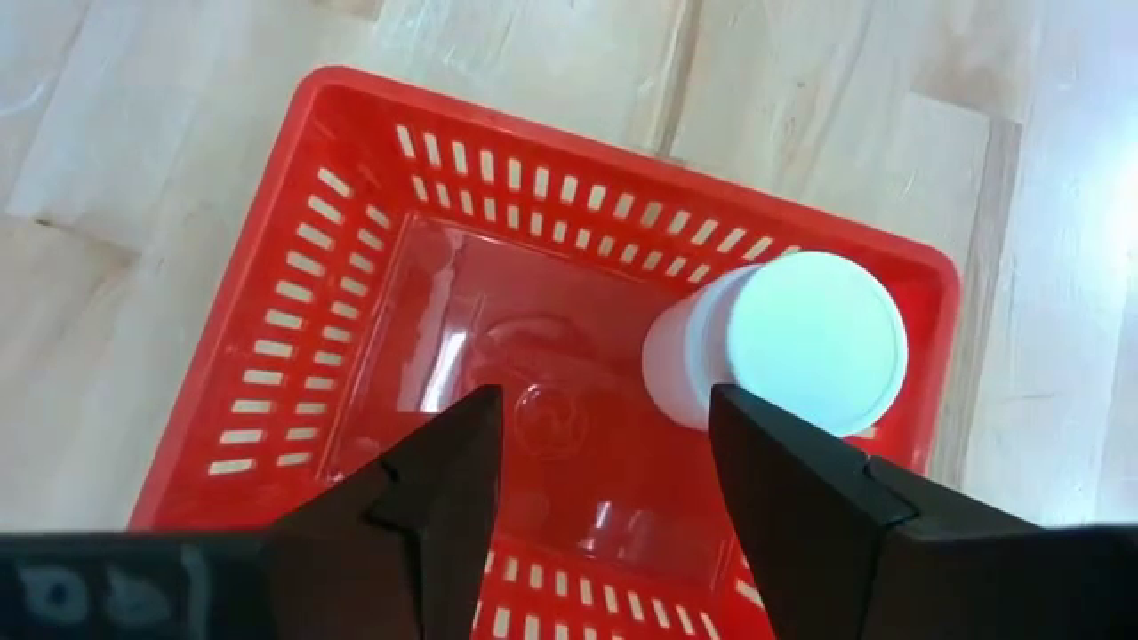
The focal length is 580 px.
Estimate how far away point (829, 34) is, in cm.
19.2
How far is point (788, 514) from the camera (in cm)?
7.9
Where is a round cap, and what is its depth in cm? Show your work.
Location: (815, 328)
Opposite edges: (738, 295), (901, 377)
Size in pixels = √((901 - 738)² + (377 - 295)²) = 182 px
Physical size ≈ 3.4 cm
Depth = focal length × physical size / size in pixels = 580 × 3.4 / 182 = 10.8 cm
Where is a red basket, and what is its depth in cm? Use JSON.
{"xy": [472, 248], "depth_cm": 17.6}
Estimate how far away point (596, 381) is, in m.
0.173
